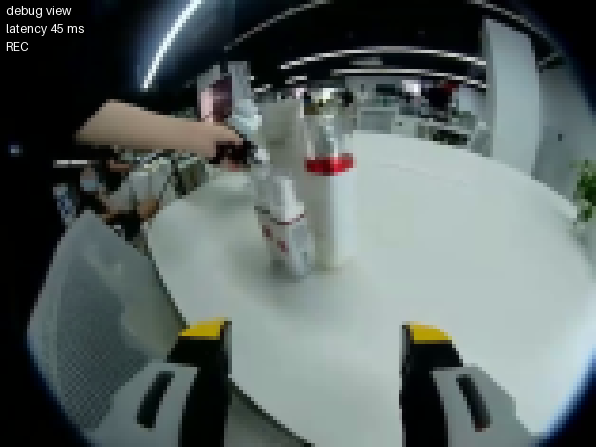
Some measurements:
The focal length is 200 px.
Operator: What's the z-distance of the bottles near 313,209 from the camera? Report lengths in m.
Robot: approx. 0.191 meters
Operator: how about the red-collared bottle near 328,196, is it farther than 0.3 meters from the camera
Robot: nope
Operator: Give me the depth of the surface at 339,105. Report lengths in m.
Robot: approx. 4.075 meters
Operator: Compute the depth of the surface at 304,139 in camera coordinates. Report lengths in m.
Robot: approx. 0.167 meters
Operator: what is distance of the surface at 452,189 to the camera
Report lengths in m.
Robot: approx. 0.373 meters
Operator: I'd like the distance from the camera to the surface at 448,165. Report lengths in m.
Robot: approx. 0.510 meters
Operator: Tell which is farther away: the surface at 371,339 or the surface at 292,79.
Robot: the surface at 292,79
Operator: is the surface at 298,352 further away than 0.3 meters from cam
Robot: nope
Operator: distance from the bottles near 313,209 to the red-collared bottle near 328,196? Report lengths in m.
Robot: approx. 0.025 meters
